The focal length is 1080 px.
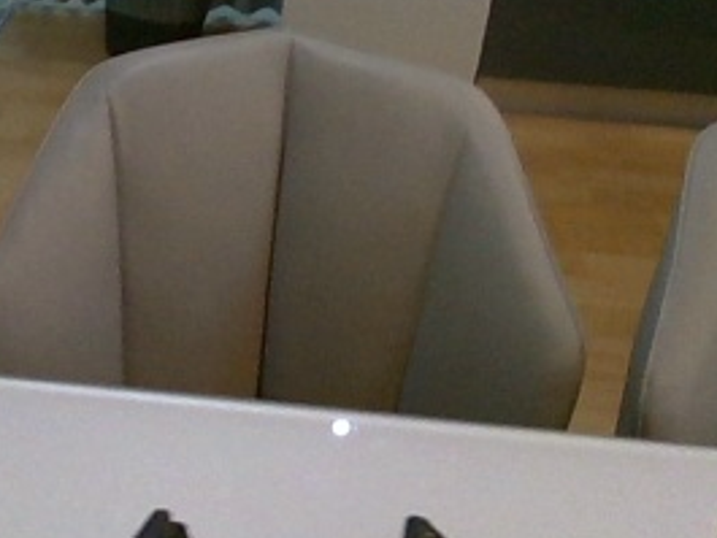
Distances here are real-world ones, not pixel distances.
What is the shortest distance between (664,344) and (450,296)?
0.169 meters

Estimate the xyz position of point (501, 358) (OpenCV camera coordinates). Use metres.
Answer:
(0.106, 0.069, 0.847)

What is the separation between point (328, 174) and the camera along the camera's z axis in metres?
0.857

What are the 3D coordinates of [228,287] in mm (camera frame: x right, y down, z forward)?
(-106, 15, 870)

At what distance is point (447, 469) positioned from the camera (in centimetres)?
73.9

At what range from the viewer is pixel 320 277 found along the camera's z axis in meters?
0.875

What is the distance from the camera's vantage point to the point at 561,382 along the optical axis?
840mm

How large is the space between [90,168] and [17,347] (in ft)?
0.491

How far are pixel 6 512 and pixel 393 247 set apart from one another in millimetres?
372

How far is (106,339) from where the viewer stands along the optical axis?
0.859 metres

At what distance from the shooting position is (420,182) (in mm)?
855

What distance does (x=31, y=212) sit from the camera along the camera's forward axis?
2.673 feet

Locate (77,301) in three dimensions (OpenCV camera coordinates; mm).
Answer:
(-221, 25, 829)

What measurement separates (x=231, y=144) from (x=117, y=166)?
0.295 feet

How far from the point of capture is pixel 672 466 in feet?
2.513

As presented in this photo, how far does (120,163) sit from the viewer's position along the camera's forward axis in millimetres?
826
